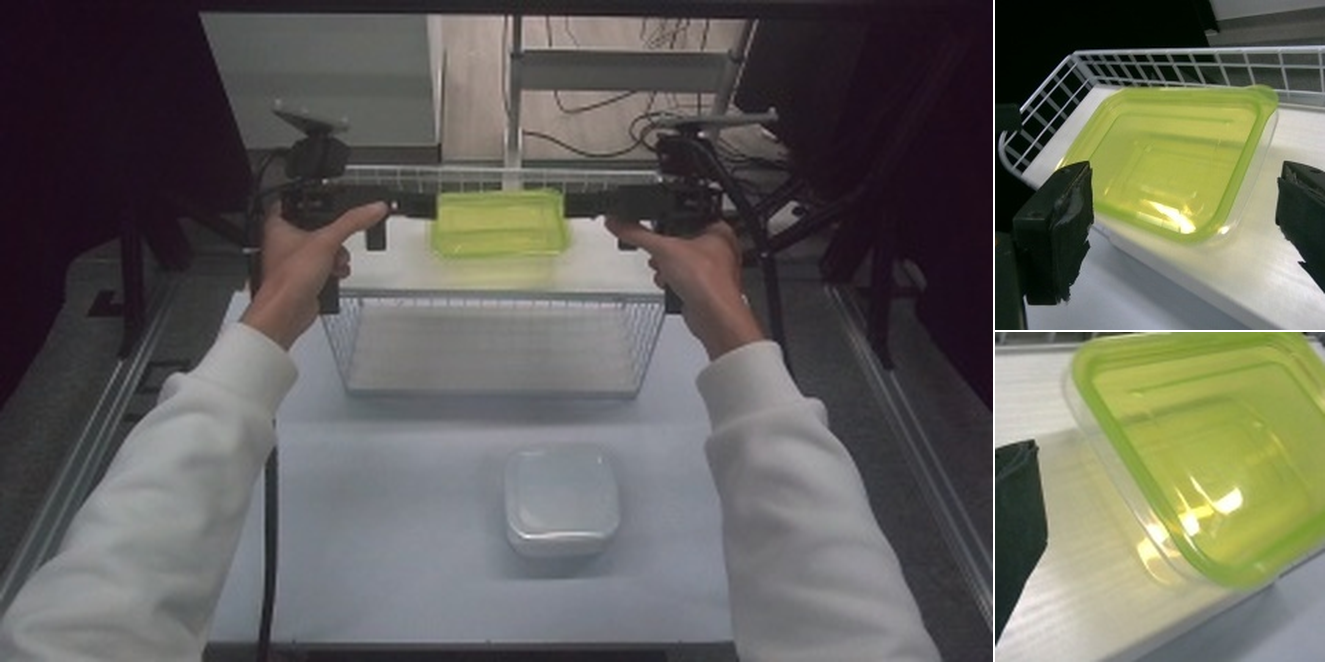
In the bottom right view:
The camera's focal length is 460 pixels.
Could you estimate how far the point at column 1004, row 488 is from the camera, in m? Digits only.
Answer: 0.087
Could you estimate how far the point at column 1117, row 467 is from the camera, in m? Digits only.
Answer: 0.165
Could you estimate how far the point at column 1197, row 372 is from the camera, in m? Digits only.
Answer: 0.213
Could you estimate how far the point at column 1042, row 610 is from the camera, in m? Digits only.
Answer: 0.170
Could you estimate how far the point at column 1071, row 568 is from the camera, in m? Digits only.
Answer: 0.184
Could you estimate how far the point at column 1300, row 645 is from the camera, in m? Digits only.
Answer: 0.455
